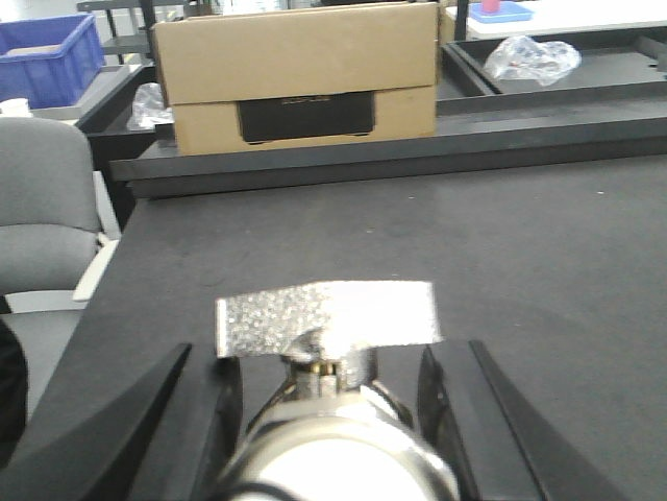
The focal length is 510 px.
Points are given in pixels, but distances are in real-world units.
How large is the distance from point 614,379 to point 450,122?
0.72 metres

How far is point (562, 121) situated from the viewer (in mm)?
1114

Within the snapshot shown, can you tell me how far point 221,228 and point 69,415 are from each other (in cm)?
38.0

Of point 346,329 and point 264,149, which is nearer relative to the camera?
point 346,329

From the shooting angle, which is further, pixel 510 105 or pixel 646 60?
pixel 646 60

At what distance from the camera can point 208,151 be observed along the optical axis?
941 mm

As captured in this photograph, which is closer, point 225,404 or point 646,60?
point 225,404

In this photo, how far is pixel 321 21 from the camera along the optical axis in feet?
2.79

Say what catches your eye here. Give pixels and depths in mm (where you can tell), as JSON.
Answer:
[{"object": "silvery valve", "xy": [325, 318], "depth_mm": 98}, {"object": "blue crate", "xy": [47, 47]}, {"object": "belt", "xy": [521, 240], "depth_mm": 777}, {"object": "cardboard box", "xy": [297, 73], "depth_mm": 885}, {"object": "grey chair", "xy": [42, 219], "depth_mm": 1154}]

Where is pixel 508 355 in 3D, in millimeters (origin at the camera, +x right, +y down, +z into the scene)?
(214, 145, 589)

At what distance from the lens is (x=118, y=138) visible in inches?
47.49

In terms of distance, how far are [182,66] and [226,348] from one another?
0.85m

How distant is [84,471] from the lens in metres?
0.07

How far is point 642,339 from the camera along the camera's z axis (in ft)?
1.96

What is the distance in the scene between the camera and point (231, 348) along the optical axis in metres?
0.10

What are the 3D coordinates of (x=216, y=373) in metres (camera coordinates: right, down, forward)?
(-0.020, 0.028, 0.100)

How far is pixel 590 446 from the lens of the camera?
1.599 feet

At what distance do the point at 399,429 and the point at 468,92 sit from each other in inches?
62.89
